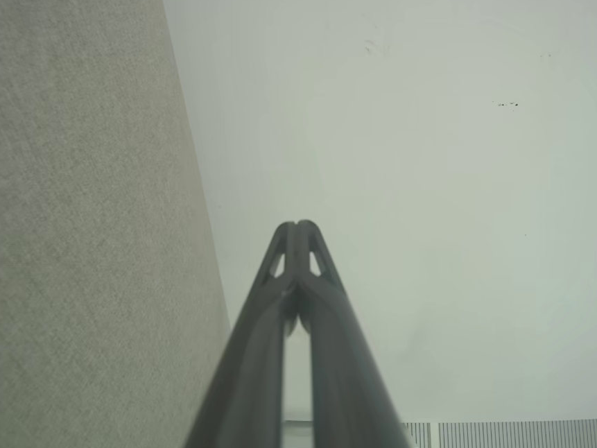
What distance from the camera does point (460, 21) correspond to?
1.628ft

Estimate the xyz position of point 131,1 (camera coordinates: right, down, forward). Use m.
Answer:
(-0.130, -0.173, 0.254)

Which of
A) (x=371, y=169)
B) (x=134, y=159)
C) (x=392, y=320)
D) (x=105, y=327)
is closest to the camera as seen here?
(x=105, y=327)

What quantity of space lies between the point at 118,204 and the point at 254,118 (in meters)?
0.400

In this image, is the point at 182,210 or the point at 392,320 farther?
the point at 392,320

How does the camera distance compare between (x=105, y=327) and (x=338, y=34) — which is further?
(x=338, y=34)

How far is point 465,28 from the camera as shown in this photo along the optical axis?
1.649 feet

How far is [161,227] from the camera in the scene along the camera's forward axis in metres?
0.307

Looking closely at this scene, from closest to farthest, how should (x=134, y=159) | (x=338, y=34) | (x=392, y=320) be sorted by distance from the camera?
1. (x=134, y=159)
2. (x=338, y=34)
3. (x=392, y=320)

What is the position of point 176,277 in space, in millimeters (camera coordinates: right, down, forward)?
(-121, 53, 342)

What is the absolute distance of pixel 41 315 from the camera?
0.583 feet

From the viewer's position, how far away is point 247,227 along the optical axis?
74.3 cm

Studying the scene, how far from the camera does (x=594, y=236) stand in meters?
0.723

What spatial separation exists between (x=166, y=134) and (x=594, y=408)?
1416 millimetres

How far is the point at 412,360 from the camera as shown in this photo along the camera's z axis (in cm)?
98.3

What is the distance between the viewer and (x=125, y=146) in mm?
249

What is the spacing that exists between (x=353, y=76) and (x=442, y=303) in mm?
614

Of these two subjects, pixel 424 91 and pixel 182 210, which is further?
pixel 424 91

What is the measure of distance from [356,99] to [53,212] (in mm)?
500

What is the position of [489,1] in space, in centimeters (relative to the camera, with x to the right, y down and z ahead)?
(29.0, -34.0, 47.8)

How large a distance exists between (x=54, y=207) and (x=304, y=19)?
46.5 cm

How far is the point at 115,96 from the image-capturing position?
0.772ft

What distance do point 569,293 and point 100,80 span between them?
105.6 centimetres
